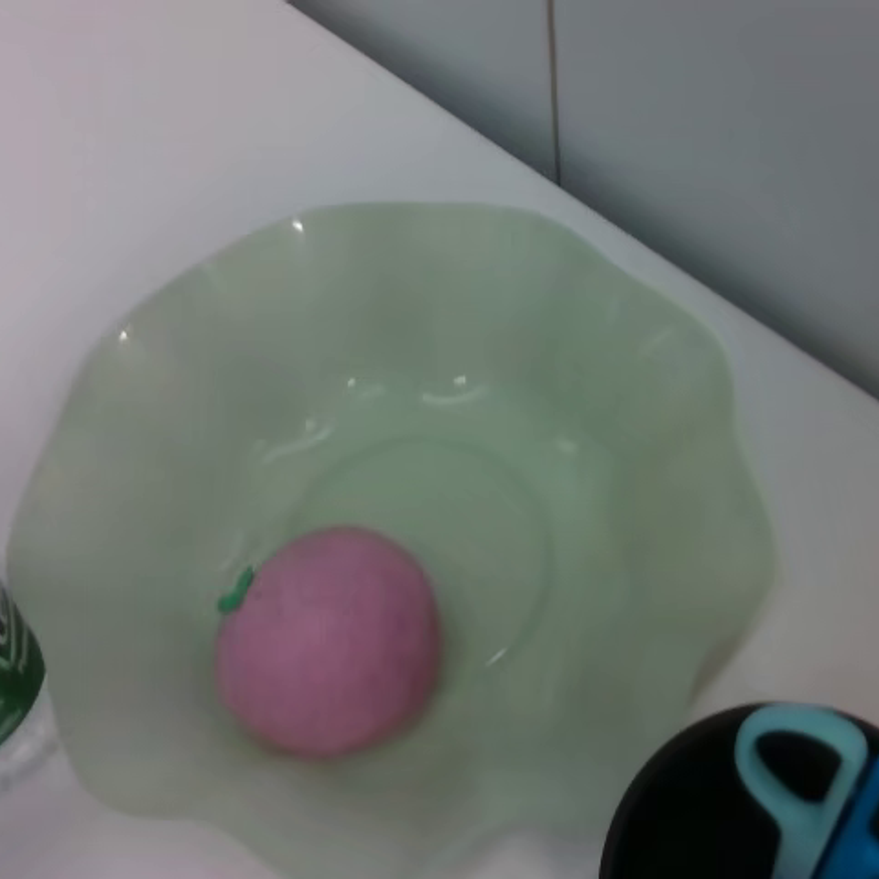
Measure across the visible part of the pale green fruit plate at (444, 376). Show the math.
Real size ~ 20.8 cm
Edges: (37, 630), (736, 445)
Apparent size = sqrt((736 - 37)**2 + (630 - 445)**2) = 723 px
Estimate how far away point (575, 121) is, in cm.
42.8
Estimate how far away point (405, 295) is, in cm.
37.8
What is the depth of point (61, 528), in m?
0.332
